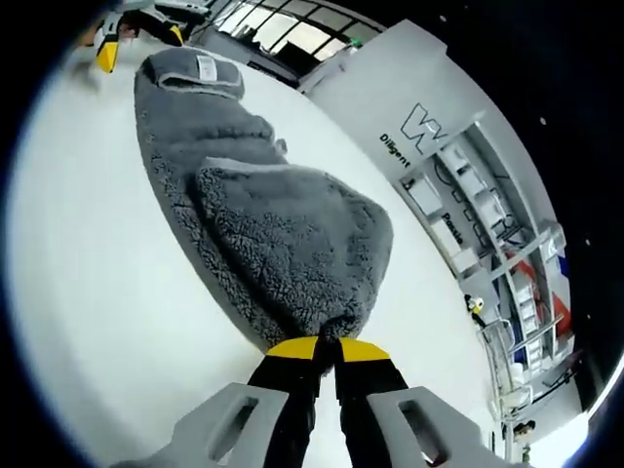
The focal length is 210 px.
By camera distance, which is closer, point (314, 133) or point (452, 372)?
point (452, 372)

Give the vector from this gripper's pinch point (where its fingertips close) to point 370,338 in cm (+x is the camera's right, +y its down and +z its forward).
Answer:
(3.3, 3.4, 4.6)

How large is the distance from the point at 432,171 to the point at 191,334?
2.73m

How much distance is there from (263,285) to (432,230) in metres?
2.25

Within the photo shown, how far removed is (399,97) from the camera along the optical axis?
6.569 feet

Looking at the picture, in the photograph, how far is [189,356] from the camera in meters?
0.07

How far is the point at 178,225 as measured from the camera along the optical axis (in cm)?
10.1

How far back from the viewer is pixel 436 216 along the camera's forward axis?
2212 millimetres

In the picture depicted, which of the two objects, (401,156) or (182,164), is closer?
(182,164)

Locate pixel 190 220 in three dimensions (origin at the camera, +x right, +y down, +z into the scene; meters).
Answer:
(-0.082, -0.014, 0.107)

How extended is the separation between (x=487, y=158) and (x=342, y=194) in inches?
102.10

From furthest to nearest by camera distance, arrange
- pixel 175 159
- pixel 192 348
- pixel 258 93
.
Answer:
pixel 258 93
pixel 175 159
pixel 192 348

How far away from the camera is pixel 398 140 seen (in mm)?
2255

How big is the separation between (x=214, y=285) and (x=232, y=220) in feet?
0.13

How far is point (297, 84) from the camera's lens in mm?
1978

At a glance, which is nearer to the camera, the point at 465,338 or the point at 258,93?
the point at 258,93

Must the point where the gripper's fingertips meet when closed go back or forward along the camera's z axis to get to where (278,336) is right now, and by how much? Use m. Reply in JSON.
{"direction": "back", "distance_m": 0.021}

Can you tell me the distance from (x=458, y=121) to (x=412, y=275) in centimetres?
266.5

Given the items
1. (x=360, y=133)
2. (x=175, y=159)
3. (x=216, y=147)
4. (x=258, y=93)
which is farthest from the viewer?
(x=360, y=133)

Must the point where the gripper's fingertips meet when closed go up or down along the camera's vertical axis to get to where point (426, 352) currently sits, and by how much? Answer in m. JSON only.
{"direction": "down", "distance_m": 0.102}

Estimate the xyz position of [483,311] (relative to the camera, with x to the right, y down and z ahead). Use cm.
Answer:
(173.5, 74.7, 165.7)

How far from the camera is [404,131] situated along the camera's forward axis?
2.18 metres

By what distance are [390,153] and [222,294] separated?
2.70m

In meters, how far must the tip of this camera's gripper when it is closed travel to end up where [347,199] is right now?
0.12

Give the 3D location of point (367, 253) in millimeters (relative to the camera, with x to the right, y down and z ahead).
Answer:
(34, 9, 157)

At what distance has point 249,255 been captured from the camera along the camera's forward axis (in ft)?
0.37

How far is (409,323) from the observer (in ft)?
0.82
